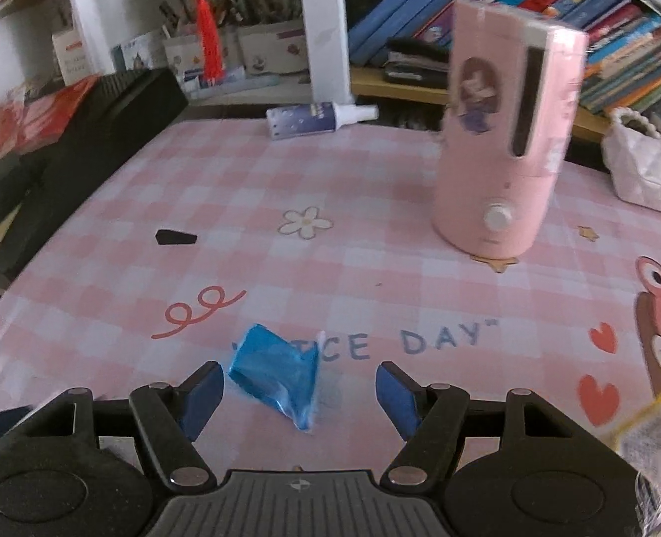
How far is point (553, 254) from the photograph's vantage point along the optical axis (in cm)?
24.5

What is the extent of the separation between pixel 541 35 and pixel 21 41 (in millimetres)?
1034

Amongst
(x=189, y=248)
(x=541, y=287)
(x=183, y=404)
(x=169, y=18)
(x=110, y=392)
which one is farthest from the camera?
(x=169, y=18)

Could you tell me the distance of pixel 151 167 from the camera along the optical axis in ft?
1.156

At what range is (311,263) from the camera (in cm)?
24.5

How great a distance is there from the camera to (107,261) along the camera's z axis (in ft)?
0.834

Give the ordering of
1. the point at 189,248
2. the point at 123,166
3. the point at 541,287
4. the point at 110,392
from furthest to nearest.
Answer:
1. the point at 123,166
2. the point at 189,248
3. the point at 541,287
4. the point at 110,392

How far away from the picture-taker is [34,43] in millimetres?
574

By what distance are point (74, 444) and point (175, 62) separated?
651 mm

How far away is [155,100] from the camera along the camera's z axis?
0.409m

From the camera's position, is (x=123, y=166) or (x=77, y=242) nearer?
(x=77, y=242)

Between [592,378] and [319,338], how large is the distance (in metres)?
0.169

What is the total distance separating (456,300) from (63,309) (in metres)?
0.273

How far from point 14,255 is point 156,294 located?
0.183 metres

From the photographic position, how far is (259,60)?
0.503 metres

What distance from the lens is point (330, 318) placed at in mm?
213

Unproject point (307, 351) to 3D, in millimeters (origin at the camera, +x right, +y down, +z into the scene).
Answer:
(-11, 39, 172)

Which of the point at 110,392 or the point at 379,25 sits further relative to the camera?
the point at 379,25

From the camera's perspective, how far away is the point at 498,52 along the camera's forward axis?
0.494 feet

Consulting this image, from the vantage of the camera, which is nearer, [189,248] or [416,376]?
[416,376]

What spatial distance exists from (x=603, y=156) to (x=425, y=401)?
41.1 centimetres

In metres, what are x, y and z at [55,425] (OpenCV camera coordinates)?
(-0.060, 0.034, 0.059)

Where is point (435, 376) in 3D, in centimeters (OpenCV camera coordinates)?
(5.6, 5.6, 18.5)
